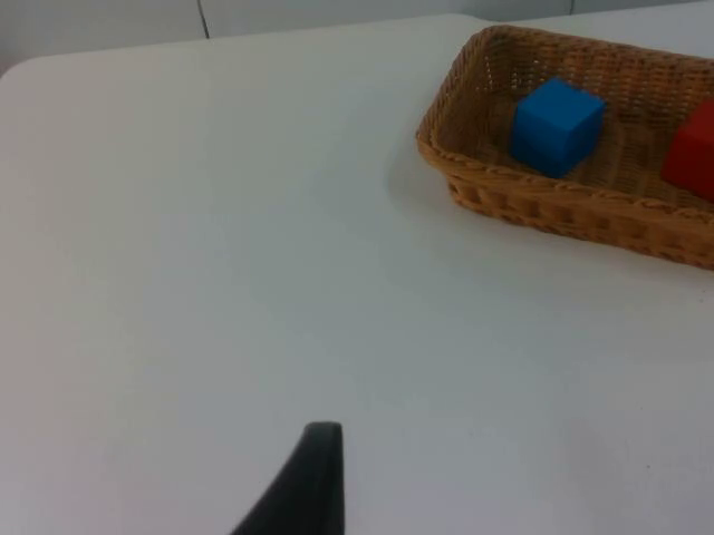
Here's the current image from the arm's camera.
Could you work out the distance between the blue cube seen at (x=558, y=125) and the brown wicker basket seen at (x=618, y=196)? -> roughly 8.6 cm
